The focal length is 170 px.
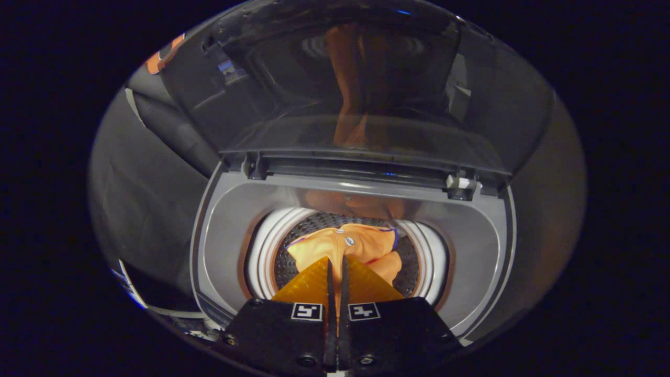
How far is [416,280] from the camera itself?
16.8cm

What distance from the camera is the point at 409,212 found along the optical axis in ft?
0.586

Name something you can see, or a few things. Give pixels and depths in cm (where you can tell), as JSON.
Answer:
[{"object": "perforated drum", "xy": [406, 272]}, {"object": "top-loading washing machine", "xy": [230, 224], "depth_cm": 19.2}, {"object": "white ring", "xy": [261, 256]}, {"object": "orange garment", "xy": [343, 242]}]

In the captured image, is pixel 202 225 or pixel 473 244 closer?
pixel 473 244

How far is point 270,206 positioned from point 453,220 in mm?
239

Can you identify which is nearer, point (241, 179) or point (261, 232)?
point (241, 179)

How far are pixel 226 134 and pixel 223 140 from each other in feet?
0.056

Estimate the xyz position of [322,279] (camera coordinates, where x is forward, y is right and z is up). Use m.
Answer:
(0.096, -0.012, -0.068)

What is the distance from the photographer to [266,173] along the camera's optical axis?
7.36 inches

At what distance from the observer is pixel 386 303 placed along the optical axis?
62 mm

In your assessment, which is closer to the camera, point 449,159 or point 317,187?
point 449,159

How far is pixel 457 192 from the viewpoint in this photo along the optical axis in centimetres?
13.6

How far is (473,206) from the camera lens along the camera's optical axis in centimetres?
12.5

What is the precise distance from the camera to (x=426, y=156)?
0.131m

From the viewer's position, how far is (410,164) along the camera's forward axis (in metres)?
0.141

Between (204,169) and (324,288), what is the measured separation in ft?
3.131

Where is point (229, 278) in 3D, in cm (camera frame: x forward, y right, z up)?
(15.7, -14.8, -13.6)

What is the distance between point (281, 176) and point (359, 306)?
16.4cm
